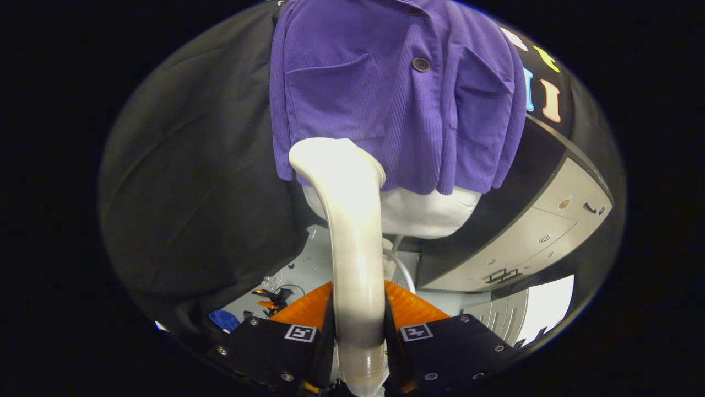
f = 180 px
Operator: Is it the purple shirt at column 385, row 94 or the garment steamer at column 353, row 232 that's farther from the camera?
A) the garment steamer
B) the purple shirt
Robot: B
Operator: What is the true 3D distance from the purple shirt at column 385, row 94 to the white form at column 434, row 212?
A) 0.22m
B) 0.13m
C) 0.07m
Robot: A
Operator: i need the depth for the patch pocket at column 325, row 94
A) 0.20m
B) 0.37m
C) 0.11m
D) 0.06m
Robot: A
Operator: How far into the scene is the white form at column 434, row 212, counting from the camera?
A) 0.12m
B) 0.19m
C) 0.29m
Robot: C
Operator: Next, the distance between the patch pocket at column 325, row 94 and the point at column 278, row 235.
A) 2.67m
B) 1.64m
C) 1.01m
Robot: C
Operator: distance from camera to the point at column 288, row 261?
A) 1.17m
B) 0.55m
Robot: A
Operator: Checking: how far is the point at column 301, row 261 from my camera right now?
A) 1.97m
B) 1.20m
Robot: B
